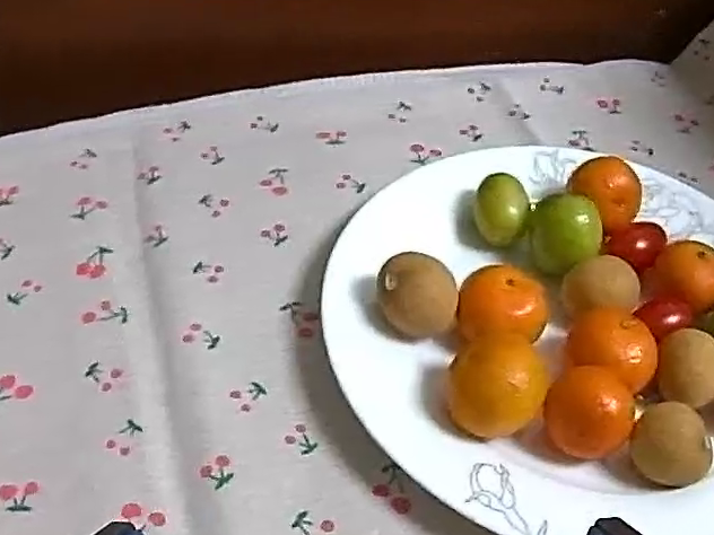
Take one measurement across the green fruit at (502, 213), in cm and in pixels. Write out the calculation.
Real span ≈ 3.0 cm
Edges: (502, 173), (502, 246)
Span in the image = 246 - 173 = 73 px
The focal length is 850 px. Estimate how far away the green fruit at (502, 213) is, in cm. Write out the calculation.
Distance = focal length · real span / span in the image = 850 · 3.0 / 73 = 34.9 cm
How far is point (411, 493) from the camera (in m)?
0.27
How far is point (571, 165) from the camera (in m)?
0.37
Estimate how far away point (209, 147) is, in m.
0.38
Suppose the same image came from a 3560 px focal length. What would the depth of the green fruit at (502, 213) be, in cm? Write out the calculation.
Distance = focal length · real span / span in the image = 3560 · 3.0 / 73 = 146.3 cm
